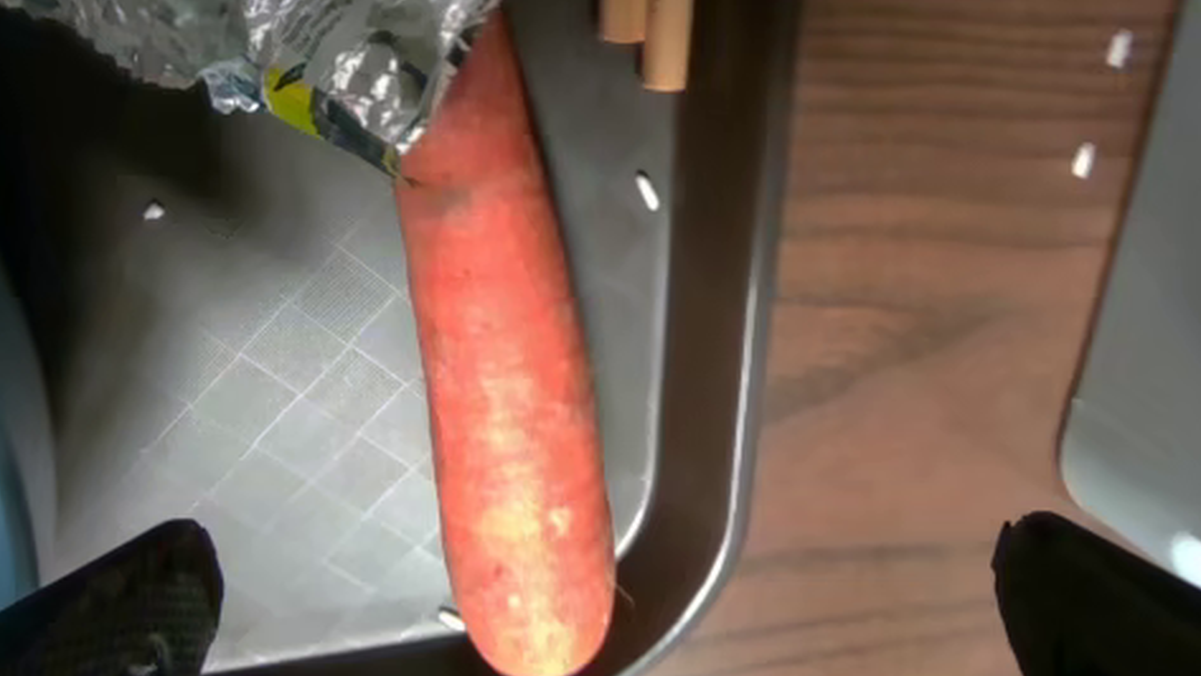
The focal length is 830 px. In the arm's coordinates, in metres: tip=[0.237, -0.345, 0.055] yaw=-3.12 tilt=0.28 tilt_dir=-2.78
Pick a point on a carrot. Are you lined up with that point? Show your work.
Carrot: pixel (529, 537)
Spot straight below the gripper: (546, 416)
Offset right in the image ≈ -0.003 m
Offset up in the image ≈ -0.021 m
Image right, in the arm's axes = (cos(yaw), sin(yaw)) = (cos(-3.12), sin(-3.12)) = (-1.000, -0.022)
Image up, in the arm's axes = (-sin(yaw), cos(yaw)) = (0.022, -1.000)
Move = offset right × image right + offset up × image up = -0.003 × (-1.000, -0.022) + (-0.021) × (0.022, -1.000) = (0.003, 0.021) m
Goal = tip + move = (0.237, -0.345) + (0.003, 0.021) = (0.240, -0.324) m
Distance to move = √(0.003² + 0.021²) = 0.021 m
Lined up (within 0.02 m)? 0.021 ≥ 0.02, so no
